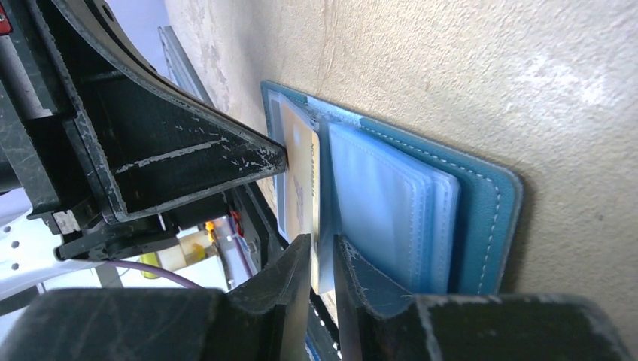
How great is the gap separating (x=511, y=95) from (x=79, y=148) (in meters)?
0.154

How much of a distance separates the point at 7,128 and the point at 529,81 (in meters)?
0.164

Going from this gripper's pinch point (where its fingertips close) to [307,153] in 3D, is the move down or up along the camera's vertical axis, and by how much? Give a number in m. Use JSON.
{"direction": "up", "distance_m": 0.040}

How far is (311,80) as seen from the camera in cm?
14.1

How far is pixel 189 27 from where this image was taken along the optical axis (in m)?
0.333

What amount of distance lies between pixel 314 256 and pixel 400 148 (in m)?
0.076

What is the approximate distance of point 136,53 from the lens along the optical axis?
16.0cm

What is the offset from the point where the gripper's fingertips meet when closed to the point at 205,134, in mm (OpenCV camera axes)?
(-55, -50, 7)

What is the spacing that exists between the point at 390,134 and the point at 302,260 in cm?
5.0

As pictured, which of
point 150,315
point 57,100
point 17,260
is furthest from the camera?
point 17,260

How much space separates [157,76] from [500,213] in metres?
0.156

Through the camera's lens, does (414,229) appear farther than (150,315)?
Yes

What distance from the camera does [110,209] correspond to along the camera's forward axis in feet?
0.466

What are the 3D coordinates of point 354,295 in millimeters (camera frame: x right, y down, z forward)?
(7, 26, 75)

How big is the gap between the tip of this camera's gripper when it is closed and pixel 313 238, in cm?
0.5

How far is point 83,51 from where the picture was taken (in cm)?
13.1

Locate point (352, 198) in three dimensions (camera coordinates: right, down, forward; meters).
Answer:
(0.010, 0.005, 0.120)

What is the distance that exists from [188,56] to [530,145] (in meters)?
0.417

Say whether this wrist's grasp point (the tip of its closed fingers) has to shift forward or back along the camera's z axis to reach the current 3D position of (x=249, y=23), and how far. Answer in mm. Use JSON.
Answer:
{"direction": "forward", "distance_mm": 36}

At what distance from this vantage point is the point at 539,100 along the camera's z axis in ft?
0.206

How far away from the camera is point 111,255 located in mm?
279

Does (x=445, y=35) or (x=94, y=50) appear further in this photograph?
(x=94, y=50)

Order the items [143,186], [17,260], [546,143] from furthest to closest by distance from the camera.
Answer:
[17,260] → [143,186] → [546,143]

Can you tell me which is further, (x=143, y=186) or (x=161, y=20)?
(x=161, y=20)

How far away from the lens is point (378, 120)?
10.7 centimetres

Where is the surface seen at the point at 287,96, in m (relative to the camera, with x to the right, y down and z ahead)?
(-0.019, -0.044, 0.163)

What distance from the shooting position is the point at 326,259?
0.152 meters
